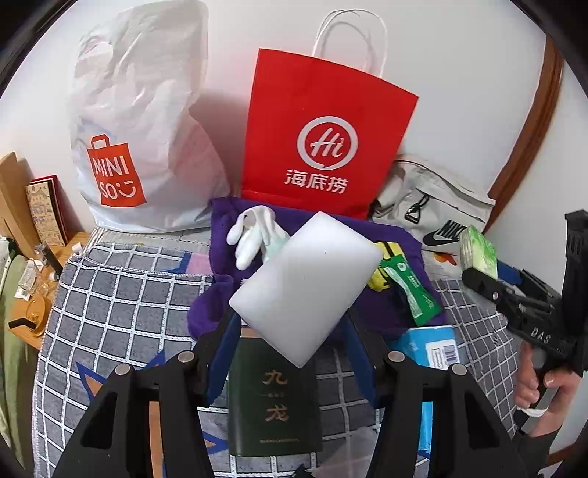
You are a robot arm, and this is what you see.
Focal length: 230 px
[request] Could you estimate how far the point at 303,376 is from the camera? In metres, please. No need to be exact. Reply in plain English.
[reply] The camera is 0.18 metres from the point at 303,376.
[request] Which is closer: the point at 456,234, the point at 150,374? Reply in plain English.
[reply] The point at 150,374.
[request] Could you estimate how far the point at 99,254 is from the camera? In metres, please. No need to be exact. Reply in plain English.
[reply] Around 0.25 metres.
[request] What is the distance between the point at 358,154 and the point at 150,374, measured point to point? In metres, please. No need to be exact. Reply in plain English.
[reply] About 0.34 metres, straight-line.
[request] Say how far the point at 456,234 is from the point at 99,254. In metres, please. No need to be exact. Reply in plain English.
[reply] ~0.67 metres
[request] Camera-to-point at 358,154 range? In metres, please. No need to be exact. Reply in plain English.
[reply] I'd say 0.30 metres.
